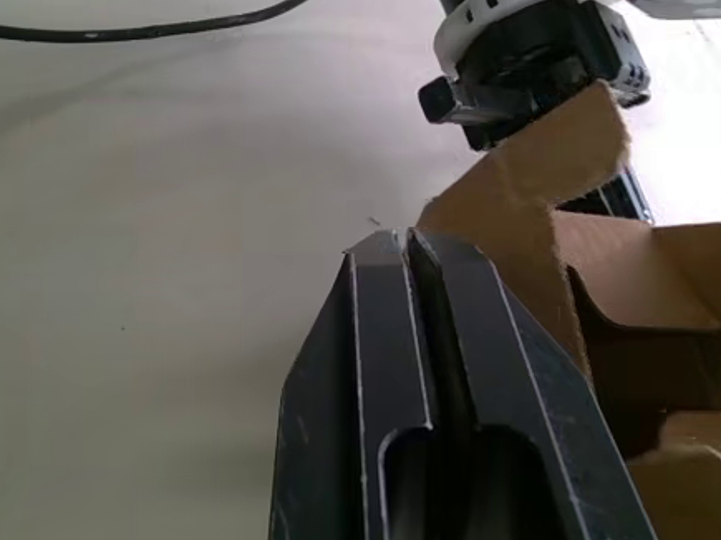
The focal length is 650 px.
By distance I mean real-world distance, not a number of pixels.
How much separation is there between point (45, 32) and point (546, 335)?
24.7 centimetres

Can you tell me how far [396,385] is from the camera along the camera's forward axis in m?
0.06

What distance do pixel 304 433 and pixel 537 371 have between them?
0.02 meters

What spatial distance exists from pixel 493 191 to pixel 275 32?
18.8 centimetres

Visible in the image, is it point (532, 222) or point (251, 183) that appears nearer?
point (532, 222)

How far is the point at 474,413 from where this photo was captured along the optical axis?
0.06m

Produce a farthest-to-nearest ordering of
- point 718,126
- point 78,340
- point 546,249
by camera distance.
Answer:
point 718,126 > point 78,340 > point 546,249

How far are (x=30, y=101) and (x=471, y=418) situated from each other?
226 mm

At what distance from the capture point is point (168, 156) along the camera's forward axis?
22.9 centimetres

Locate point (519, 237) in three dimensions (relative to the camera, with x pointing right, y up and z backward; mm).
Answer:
(27, 5, -110)

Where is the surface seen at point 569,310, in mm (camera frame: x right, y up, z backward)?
(31, -6, -98)

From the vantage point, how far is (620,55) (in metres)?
0.20

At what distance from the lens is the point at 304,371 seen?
0.222 ft

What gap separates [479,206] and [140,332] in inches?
4.58

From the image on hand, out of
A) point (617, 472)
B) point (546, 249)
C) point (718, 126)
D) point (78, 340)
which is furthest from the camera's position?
point (718, 126)

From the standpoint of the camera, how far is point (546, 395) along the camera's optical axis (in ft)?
0.21

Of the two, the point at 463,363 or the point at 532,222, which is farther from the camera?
the point at 532,222

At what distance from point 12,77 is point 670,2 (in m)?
0.23

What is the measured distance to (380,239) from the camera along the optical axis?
8.6 centimetres

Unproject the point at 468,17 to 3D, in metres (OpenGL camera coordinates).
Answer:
(0.036, 0.084, -0.211)

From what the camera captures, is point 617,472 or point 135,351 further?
point 135,351

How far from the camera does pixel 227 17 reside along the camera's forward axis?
0.885 ft

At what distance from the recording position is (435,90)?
21.7 centimetres
